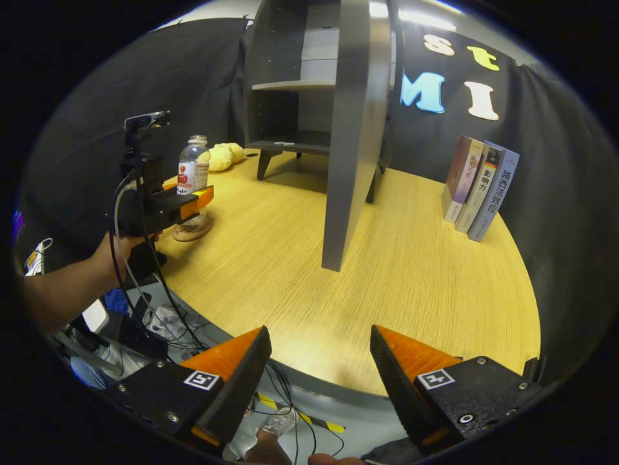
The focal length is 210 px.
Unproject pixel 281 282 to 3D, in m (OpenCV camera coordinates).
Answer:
(-0.041, 0.082, 0.289)

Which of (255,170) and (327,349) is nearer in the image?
(327,349)

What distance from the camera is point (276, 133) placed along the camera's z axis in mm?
590

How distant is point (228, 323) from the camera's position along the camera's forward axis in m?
0.232

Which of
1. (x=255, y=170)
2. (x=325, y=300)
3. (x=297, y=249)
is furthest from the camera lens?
(x=255, y=170)

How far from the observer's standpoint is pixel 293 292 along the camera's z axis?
27.6 centimetres

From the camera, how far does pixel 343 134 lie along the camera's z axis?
0.297 feet

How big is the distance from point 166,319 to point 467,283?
4.287 feet

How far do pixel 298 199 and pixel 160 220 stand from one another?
31.4cm

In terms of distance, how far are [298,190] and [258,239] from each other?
21.0 cm

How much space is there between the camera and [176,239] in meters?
0.353

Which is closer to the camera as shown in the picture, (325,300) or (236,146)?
(325,300)

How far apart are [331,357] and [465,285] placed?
262 mm

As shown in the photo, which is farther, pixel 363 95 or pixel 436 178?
pixel 436 178

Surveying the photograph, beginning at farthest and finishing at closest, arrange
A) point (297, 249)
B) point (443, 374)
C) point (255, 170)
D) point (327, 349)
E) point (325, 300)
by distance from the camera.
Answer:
point (255, 170)
point (297, 249)
point (325, 300)
point (327, 349)
point (443, 374)

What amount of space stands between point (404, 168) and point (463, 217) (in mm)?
574

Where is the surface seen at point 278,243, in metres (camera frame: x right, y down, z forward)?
(-0.055, 0.022, 0.356)

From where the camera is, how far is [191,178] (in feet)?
0.951

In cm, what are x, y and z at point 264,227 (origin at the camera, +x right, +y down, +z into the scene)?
(-8.8, -1.1, 39.1)

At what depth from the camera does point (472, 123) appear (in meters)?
0.587

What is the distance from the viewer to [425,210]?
1.518ft

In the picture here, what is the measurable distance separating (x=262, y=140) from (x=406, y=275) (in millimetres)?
532

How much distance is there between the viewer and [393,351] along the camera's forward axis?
0.312ft
